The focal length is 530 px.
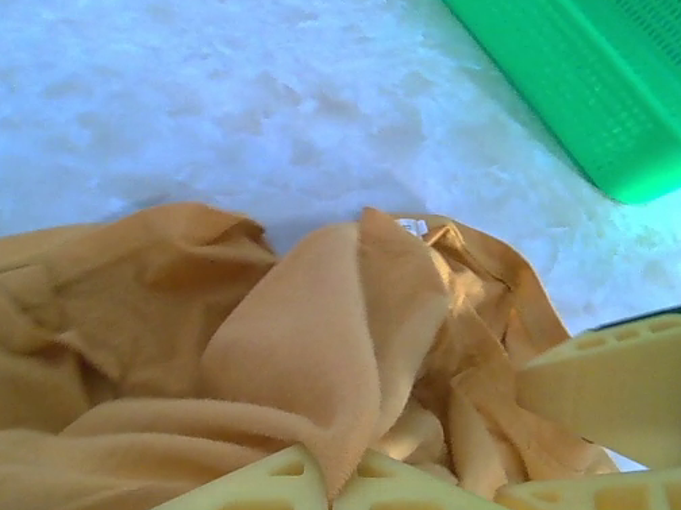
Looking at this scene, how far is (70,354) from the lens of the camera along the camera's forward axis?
259 millimetres

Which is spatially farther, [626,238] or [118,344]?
[626,238]

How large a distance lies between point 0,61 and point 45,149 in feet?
0.263

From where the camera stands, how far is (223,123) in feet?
1.238

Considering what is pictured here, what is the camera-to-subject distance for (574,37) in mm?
397

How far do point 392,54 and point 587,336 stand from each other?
0.346 meters

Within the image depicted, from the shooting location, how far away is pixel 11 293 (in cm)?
25.2

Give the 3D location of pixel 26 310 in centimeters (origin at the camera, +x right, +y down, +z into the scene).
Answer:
(-15.5, 2.8, 25.5)

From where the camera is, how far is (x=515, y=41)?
46.0 cm

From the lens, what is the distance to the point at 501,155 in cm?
44.1

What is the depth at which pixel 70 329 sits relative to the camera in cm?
26.2

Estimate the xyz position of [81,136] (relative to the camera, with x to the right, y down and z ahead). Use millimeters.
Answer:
(-167, -76, 340)

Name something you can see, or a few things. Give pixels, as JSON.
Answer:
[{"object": "shirt", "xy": [323, 342]}, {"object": "small white label", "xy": [412, 227]}]

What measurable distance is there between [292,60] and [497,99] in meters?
0.184

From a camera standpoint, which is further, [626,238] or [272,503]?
[626,238]

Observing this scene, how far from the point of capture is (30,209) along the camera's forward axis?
306 mm

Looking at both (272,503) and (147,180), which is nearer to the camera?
(272,503)

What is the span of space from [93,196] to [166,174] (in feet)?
0.154
